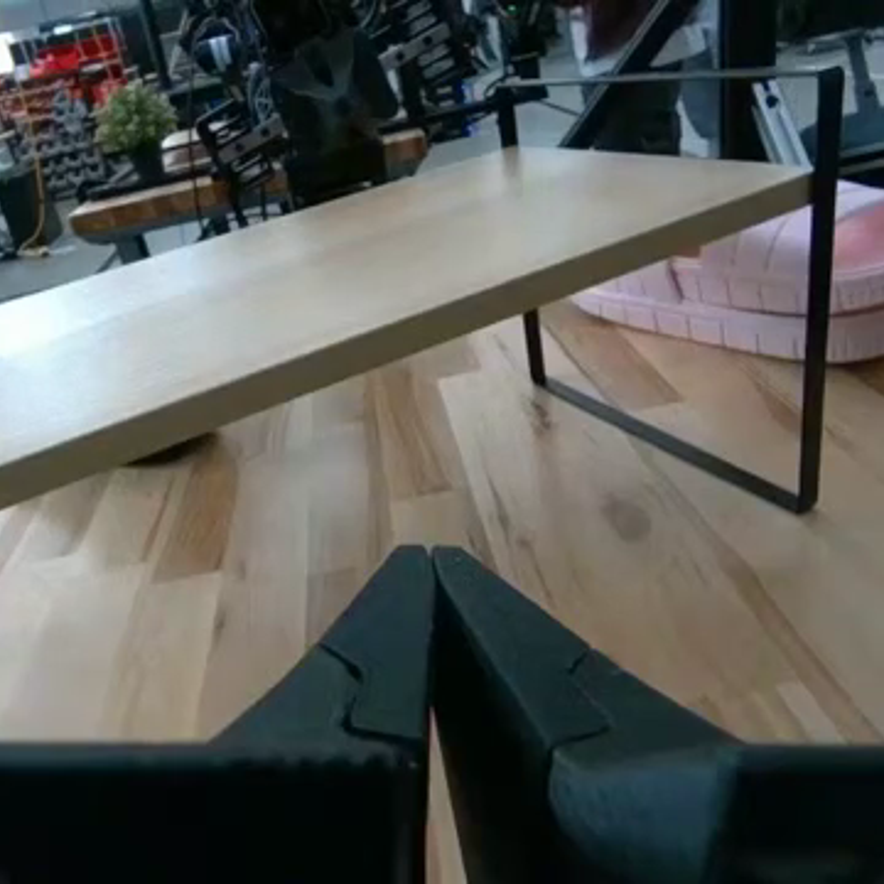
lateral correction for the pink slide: right by 204 mm
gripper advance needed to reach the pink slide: 391 mm
